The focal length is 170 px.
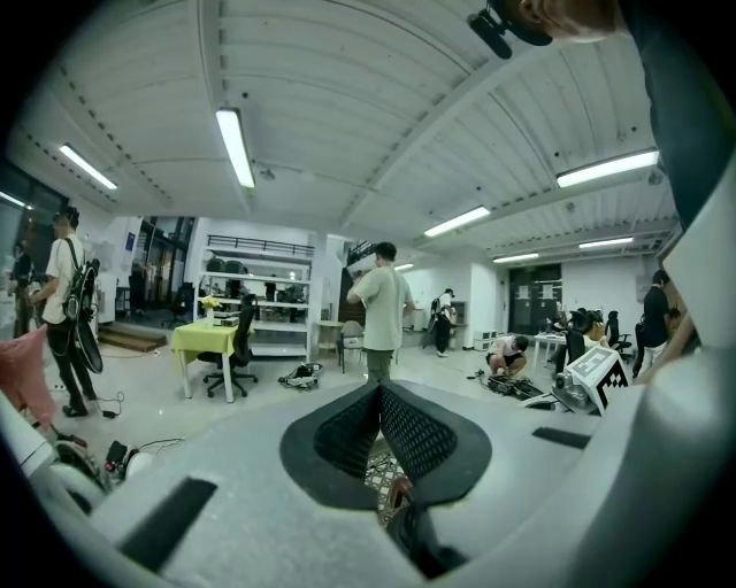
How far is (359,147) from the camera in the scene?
5.274ft

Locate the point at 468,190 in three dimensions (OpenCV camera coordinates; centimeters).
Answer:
(139.8, -153.2, 213.8)

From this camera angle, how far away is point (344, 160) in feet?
5.946

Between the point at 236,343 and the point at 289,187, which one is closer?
the point at 236,343

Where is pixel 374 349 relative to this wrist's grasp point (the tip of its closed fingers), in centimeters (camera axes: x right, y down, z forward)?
(0.3, 41.1, 130.1)

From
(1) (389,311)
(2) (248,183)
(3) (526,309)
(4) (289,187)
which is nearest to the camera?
(1) (389,311)

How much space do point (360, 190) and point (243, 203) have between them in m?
2.033

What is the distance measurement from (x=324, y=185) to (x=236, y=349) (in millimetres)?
2480

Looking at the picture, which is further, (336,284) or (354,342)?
(336,284)

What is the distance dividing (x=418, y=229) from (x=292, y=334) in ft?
11.720

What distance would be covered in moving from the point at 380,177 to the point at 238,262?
2571mm

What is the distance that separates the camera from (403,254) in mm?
5482

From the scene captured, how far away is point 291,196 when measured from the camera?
2605mm

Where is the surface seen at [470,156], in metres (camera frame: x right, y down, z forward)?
(1.118, -1.578, 1.524)

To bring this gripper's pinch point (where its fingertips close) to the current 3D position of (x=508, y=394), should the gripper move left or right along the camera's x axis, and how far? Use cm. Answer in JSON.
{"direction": "right", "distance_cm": 181.2}

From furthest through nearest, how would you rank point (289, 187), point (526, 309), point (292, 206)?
point (526, 309) > point (292, 206) > point (289, 187)

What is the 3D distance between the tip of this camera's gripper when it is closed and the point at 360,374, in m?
2.673

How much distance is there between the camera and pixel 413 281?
5848 millimetres

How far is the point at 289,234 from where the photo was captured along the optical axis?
7065 mm

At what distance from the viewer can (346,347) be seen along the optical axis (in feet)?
8.681

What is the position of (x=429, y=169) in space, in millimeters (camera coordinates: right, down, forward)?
(712, -1583, 1865)

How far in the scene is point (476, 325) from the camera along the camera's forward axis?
4.283 metres

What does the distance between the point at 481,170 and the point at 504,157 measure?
1.104ft

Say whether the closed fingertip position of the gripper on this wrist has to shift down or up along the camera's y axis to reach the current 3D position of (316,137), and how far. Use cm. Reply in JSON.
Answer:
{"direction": "up", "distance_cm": 173.8}

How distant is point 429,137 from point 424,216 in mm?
1947

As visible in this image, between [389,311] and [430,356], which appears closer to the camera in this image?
[389,311]

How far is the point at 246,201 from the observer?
2.371m
